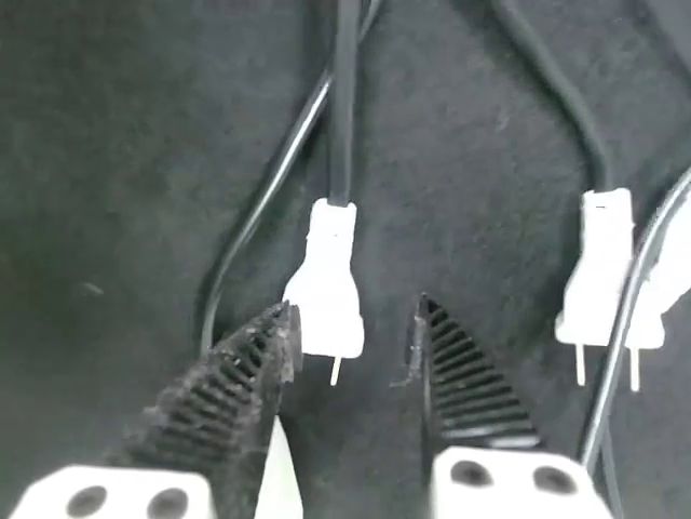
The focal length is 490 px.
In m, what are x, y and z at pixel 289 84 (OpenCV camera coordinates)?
(-0.011, -0.037, 0.110)

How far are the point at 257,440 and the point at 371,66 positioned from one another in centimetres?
8.2

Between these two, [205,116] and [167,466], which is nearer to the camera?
[167,466]

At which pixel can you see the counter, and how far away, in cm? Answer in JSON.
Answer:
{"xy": [98, 162], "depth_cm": 11.4}

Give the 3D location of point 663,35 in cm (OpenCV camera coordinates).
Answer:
(7.4, -4.9, 11.1)

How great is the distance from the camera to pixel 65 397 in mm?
138

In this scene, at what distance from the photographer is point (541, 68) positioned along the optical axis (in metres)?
0.112

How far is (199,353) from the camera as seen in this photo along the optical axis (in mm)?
135

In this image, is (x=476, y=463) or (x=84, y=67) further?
(x=84, y=67)

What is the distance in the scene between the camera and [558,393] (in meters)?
0.148

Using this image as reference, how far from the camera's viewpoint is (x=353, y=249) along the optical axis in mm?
126

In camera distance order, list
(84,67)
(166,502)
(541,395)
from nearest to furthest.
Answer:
(166,502) → (84,67) → (541,395)

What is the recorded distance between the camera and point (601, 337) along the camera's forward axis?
0.427 feet

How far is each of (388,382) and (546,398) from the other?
0.162ft

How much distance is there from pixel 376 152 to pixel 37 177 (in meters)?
0.079

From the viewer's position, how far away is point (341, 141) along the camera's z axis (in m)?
0.115

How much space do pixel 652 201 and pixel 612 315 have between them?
31 millimetres

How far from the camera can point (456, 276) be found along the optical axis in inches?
5.16
